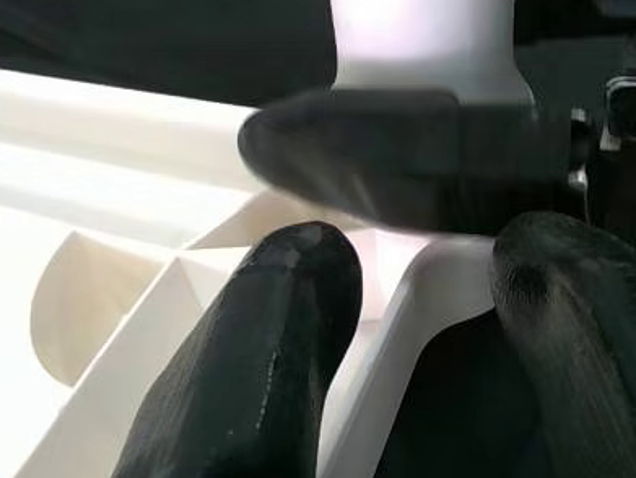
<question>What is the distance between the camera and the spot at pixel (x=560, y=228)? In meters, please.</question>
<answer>Roughly 0.086 m.</answer>
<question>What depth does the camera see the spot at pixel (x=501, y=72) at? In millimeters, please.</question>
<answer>The camera is 123 mm from the spot at pixel (x=501, y=72).</answer>
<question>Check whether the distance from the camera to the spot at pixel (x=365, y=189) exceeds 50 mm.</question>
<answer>yes</answer>
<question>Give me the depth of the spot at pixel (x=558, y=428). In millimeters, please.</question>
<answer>The depth is 73 mm.</answer>
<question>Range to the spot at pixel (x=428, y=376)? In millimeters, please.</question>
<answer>Somewhere near 160 mm.</answer>
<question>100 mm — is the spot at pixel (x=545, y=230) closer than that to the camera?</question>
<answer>yes</answer>
